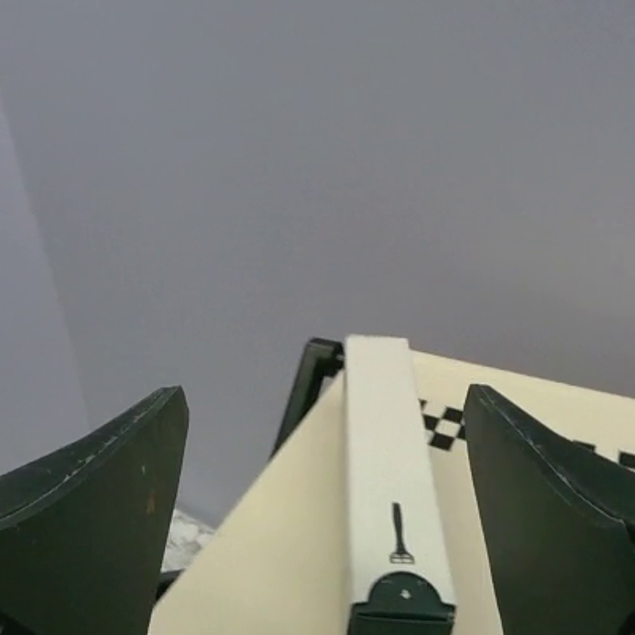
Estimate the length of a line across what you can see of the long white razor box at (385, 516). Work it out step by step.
Physical size ≈ 3.2 cm
Endpoints: (348, 516), (438, 517)
Size in the image = √((438 − 348)² + (517 − 516)²) = 90 px
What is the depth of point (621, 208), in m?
0.42
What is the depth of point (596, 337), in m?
0.47
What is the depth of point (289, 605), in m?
0.25
